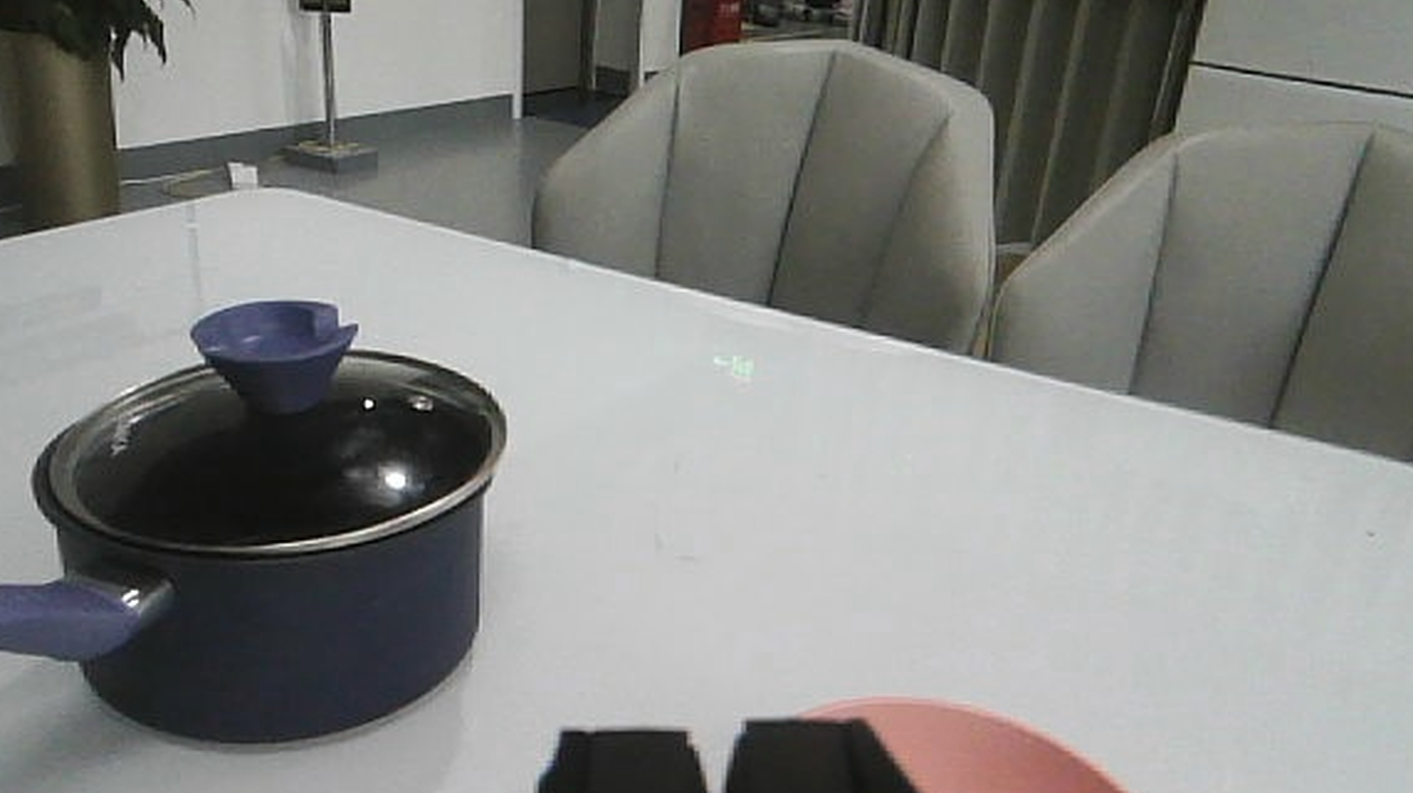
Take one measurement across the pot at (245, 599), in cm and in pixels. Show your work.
True size ≈ 16.4 cm
Edges: (169, 730), (249, 305)
Size in pixels = √((249 - 169)² + (730 - 305)²) = 432 px
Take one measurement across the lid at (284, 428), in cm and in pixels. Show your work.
True size ≈ 16.6 cm
Edges: (70, 428), (502, 428)
Size in pixels = 502 - 70 = 432 px
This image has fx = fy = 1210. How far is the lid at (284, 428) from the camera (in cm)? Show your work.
Depth = focal length × true size / size in pixels = 1210 × 16.6 / 432 = 46.5 cm
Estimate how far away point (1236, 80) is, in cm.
290.9
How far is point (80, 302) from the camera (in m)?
0.86
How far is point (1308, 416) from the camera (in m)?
1.07
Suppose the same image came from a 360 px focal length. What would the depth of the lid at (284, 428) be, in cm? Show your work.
Depth = focal length × true size / size in pixels = 360 × 16.6 / 432 = 13.8 cm
